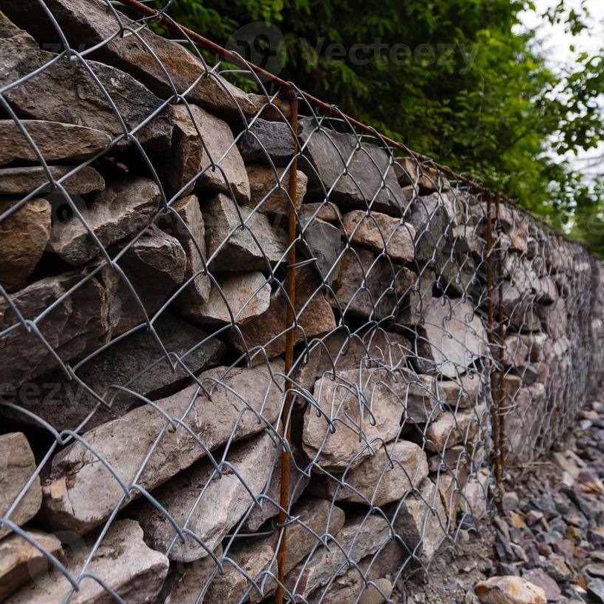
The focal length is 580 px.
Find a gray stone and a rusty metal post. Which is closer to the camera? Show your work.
Gray stone: at (122, 44), depth: about 85.7 cm
Rusty metal post: at (499, 346), depth: about 178.9 cm
Depths: 85.7 < 178.9
Closer to the camera: gray stone
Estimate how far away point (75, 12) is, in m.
0.814
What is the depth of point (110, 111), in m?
0.822
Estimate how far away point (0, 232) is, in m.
0.726
